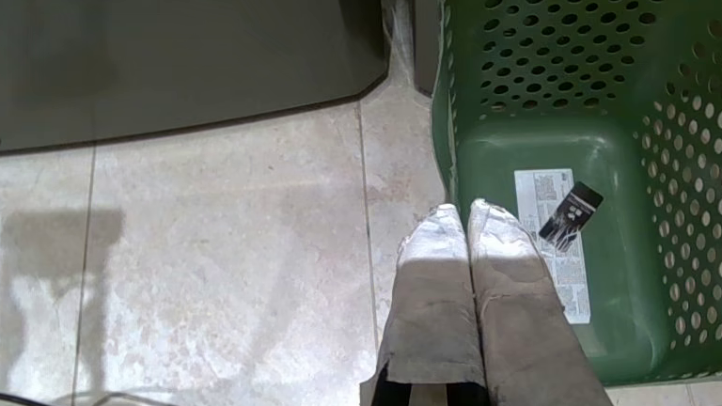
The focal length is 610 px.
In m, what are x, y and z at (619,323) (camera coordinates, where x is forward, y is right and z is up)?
(0.641, 0.284, -0.133)

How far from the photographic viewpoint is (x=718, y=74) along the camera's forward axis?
0.53 metres

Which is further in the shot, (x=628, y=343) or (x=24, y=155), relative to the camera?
(x=24, y=155)

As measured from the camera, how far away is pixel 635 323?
63.8cm

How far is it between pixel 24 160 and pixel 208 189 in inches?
9.25

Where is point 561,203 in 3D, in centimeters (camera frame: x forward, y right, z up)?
(70.1, 23.7, 0.0)

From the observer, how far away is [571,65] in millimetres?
643

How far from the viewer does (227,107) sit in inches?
29.20

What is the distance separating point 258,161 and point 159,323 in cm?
22.1

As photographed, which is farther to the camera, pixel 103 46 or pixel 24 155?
pixel 24 155

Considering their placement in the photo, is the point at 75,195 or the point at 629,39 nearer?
the point at 629,39

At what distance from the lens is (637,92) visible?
65.8 cm

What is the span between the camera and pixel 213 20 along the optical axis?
0.61 meters

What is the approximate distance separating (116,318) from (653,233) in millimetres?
607

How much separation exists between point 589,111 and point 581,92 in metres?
0.03

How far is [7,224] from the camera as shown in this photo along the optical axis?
0.76m

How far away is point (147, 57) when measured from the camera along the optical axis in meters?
0.65

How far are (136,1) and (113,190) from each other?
26.5cm

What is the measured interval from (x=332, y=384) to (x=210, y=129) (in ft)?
1.15

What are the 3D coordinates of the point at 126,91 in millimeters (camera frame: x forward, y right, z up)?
(688, -251, 119)

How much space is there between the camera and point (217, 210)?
0.74 metres
